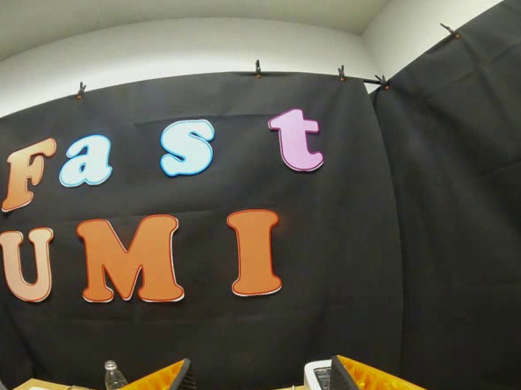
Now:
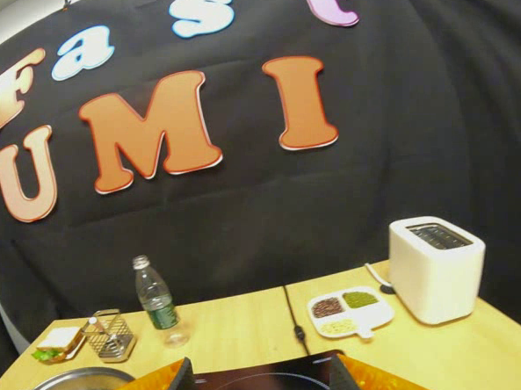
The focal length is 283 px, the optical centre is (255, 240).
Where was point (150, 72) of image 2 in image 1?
[137, 206]
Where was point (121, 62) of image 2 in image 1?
[115, 187]
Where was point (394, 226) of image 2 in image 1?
[306, 366]
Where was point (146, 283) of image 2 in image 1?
[112, 378]
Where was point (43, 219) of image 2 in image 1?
[37, 302]
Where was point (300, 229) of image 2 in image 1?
[241, 354]
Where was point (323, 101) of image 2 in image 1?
[273, 254]
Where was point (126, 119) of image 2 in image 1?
[113, 247]
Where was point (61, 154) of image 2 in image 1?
[58, 257]
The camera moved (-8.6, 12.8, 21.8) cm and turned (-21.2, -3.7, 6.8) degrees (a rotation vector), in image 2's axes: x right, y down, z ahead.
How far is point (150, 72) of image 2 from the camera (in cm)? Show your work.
In image 1: (137, 206)
Lens distortion: too large to triangulate
Estimated depth ≈ 63.2 cm
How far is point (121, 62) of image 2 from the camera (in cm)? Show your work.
In image 1: (115, 187)
Lens distortion: too large to triangulate
Estimated depth ≈ 61.0 cm
